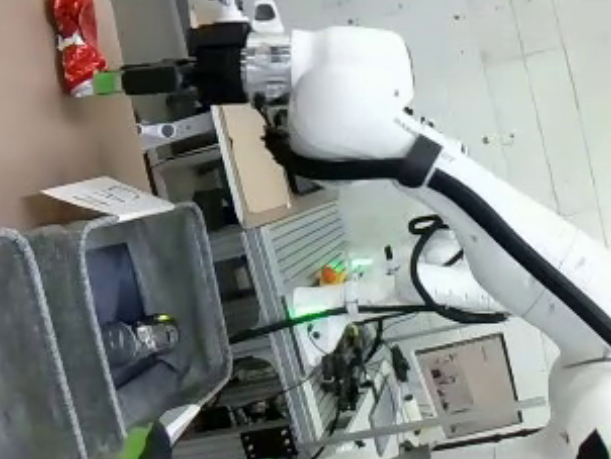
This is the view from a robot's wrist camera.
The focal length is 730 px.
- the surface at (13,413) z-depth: 0.54 m
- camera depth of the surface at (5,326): 0.54 m
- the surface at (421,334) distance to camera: 2.25 m
